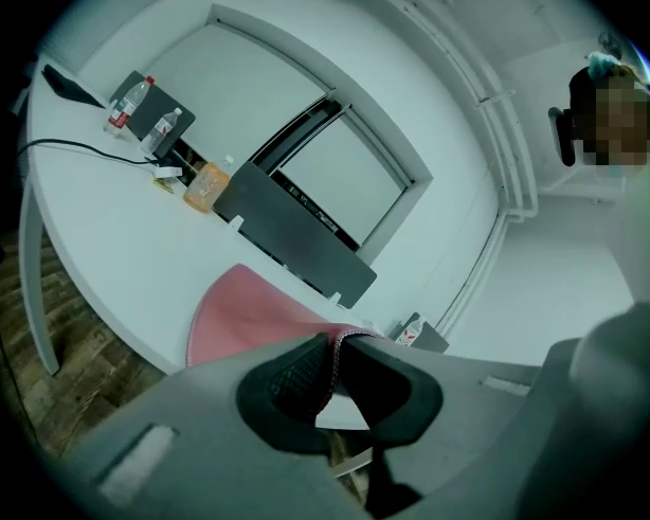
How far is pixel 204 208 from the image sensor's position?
43.3 cm

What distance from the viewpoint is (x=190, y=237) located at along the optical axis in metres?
0.280

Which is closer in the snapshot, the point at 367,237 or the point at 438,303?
the point at 367,237

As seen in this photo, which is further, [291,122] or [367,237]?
[367,237]

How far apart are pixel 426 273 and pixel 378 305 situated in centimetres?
43.2

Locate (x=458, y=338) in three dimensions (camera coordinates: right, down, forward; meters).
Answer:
(1.303, 0.775, 1.191)

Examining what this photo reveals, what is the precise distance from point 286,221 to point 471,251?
161.5 centimetres

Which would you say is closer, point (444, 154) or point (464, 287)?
point (444, 154)

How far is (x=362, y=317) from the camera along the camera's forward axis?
90.9 centimetres

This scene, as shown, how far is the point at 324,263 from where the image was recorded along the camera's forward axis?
2.290 feet

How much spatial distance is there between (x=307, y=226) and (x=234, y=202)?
302 mm

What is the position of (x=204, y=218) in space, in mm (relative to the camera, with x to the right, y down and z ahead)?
(-368, -125, 419)

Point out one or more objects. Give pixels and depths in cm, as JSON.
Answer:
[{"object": "orange-ish jar", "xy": [208, 185], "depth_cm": 40.2}, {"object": "dark divider panel", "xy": [303, 238], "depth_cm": 65.1}]

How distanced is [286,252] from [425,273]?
0.937 meters

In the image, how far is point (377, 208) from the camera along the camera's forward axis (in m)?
1.003

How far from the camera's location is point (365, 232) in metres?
1.018

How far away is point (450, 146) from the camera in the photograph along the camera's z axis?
862 mm

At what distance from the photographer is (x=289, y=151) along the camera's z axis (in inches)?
30.79
